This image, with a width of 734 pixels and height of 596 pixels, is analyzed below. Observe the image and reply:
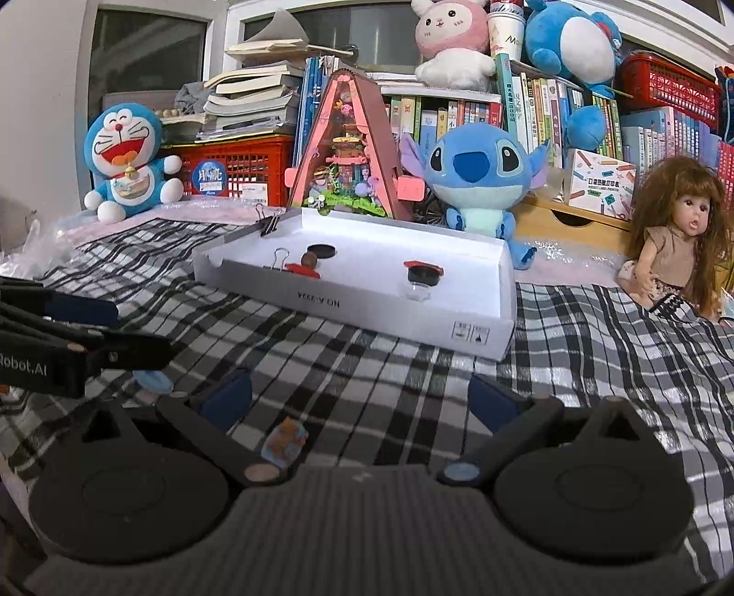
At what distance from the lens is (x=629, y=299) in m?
0.32

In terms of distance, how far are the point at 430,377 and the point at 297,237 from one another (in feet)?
0.96

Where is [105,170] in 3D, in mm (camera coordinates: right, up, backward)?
(-503, 239, -497)

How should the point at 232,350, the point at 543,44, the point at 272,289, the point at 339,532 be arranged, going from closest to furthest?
the point at 339,532 < the point at 232,350 < the point at 272,289 < the point at 543,44

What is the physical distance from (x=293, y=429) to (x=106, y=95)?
2.614 feet

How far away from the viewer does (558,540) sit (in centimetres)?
3.5

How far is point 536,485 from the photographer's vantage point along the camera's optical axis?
0.157ft

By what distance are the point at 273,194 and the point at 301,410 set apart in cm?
49.6

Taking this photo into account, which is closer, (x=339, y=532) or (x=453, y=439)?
(x=339, y=532)

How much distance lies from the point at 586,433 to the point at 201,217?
59.5 centimetres

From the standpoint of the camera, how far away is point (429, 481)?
0.05m

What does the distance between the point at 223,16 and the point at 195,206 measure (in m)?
0.63

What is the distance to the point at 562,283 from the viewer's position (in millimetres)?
379

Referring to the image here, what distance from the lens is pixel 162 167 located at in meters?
0.59

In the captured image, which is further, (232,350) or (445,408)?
(232,350)

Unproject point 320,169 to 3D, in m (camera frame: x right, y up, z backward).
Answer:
(-0.063, 0.184, -0.488)

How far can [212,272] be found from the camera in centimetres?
30.3

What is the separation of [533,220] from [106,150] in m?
0.77

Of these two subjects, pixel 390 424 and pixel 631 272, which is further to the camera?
pixel 631 272

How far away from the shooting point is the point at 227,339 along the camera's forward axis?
0.24 meters

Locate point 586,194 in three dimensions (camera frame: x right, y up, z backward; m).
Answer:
(0.355, 0.156, -0.444)

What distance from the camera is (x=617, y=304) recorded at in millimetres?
318

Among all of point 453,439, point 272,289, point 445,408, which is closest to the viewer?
point 453,439
